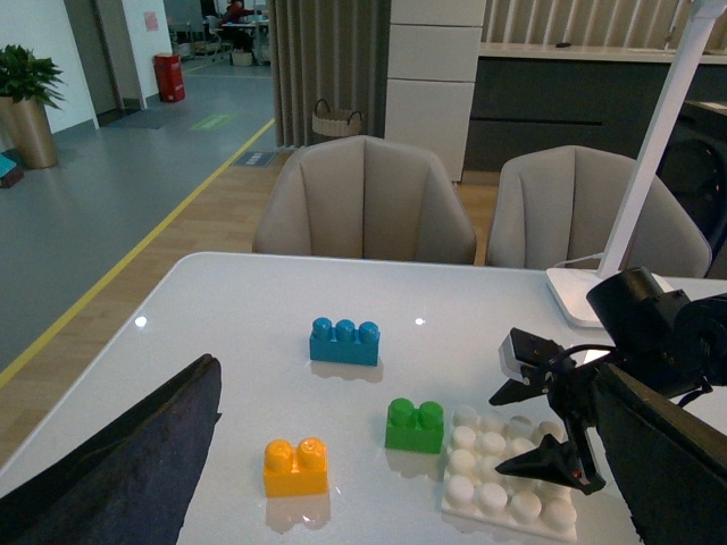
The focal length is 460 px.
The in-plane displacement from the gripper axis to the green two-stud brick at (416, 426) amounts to 4.9 centimetres to the right and 31.2 centimetres down.
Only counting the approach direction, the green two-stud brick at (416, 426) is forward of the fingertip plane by 26.5 centimetres.
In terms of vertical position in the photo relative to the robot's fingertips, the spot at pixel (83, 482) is further down.
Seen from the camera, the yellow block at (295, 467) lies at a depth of 43.8 centimetres.
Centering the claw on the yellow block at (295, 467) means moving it 7.3 centimetres to the left and 30.8 centimetres down.
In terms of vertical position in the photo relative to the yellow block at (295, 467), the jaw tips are further up.
